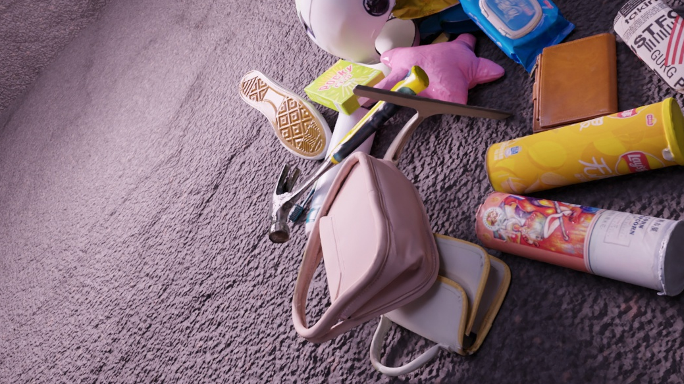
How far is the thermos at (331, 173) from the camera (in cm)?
92.7
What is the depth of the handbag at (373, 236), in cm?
74.2
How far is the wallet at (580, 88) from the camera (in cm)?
76.7
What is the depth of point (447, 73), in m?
0.844
